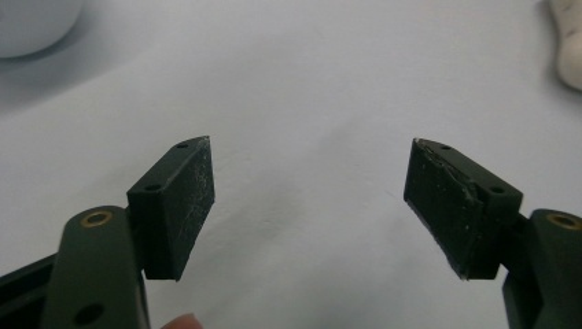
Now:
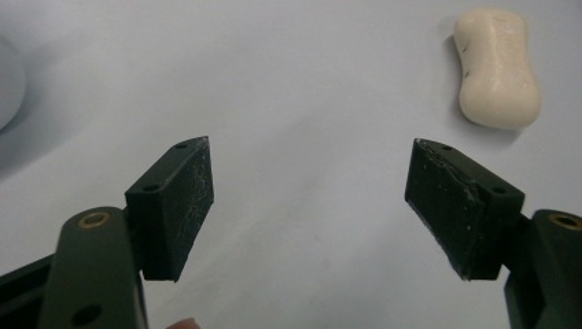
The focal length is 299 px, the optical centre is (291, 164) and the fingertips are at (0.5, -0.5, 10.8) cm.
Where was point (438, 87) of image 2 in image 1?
[530, 50]
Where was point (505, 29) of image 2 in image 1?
out of view
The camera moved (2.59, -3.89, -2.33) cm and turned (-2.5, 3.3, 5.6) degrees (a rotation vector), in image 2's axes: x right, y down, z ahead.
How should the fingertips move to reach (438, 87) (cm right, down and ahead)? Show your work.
In image 1: (530, 50)
Lens distortion: small
Corrected for the turn = (530, 50) rotated by (2.5, -3.3, -5.6) degrees = (495, 18)
Parallax in y = 18 - 87 = -69 px
Pixels from centre = 18 - 164 = -146 px
Depth = (focal length * move down - pixels from centre * move ahead) / parallax = (299 * (-3.89) - (-146) * (-2.33)) / (-69) = (-1163.11 - 340.18) / (-69) = -1503.29 / (-69) = 21.8 cm
Right of the camera: about 10.8 cm
Down from the camera: about -5.7 cm
Offset = (right, down, depth) - fingertips = (10.8, -5.7, 21.8) - (0.5, -0.5, 10.8) = (10.3, -5.2, 11.0) cm
Is that point where the fingertips would close? no
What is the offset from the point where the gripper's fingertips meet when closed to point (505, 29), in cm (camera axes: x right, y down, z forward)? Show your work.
In image 1: out of view, so can't triangulate
Depth by eye: about 20.3 cm
Right of the camera: about 14.7 cm
Down from the camera: about -9.3 cm
Offset = (right, down, depth) - fingertips = (14.7, -9.3, 20.3) - (0.5, -0.5, 10.8) = (14.2, -8.8, 9.5) cm
Is that point where the fingertips would close? no
